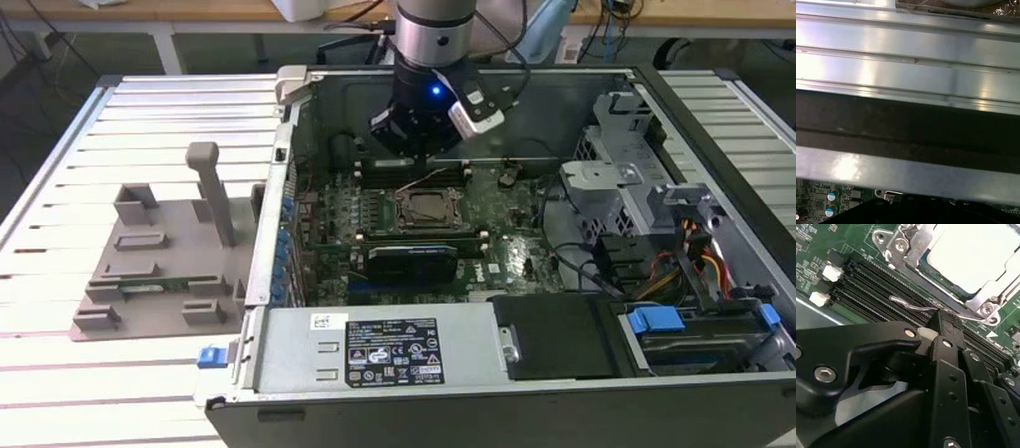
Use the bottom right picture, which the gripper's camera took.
What's the z-distance of the point at column 824, row 341 from the camera, in cm? Reply in plain English. Answer: 8.7 cm.
Find the distance between the cpu near column 975, row 249 and the camera. Report lengths in cm. Reply in plain English. Answer: Roughly 14.4 cm.
How far is it from the point at column 821, row 271 over to the point at column 799, row 404, in cm? Reply in plain English. Answer: It's about 11.9 cm.
If you measured from the camera, how much farther would the point at column 868, row 232 be than the point at column 799, row 404, in cm? Reply in plain English. Answer: The gap is 8.2 cm.
Can you tell how far the point at column 862, row 419 is from the camera, in cm? Reply in plain English. Answer: 7.1 cm from the camera.
depth of the point at column 821, row 271
Report lengths in cm. Reply in plain English. Answer: It's about 16.9 cm away.
How far is the point at column 829, row 350 from me, looking through this camera, in cm? Reply in plain English. Answer: About 8.4 cm from the camera.
